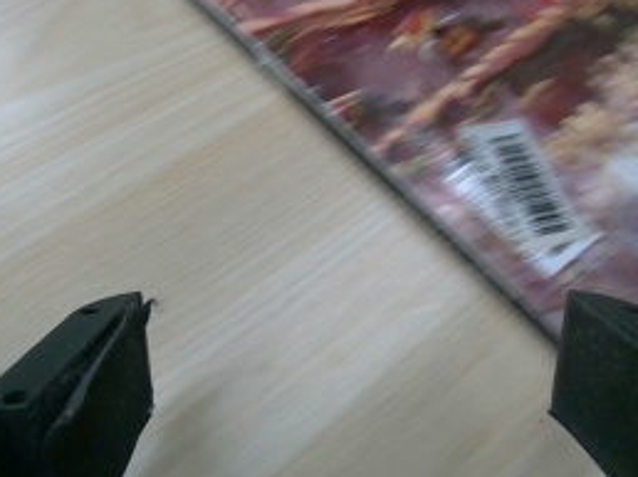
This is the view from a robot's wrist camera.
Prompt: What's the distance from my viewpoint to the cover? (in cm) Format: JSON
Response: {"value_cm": 15.0}

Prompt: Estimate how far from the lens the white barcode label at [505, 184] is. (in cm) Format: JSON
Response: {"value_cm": 13.9}

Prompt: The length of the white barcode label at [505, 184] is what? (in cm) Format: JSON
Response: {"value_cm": 4.5}

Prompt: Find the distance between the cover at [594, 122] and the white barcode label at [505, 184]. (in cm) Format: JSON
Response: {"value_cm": 3.7}

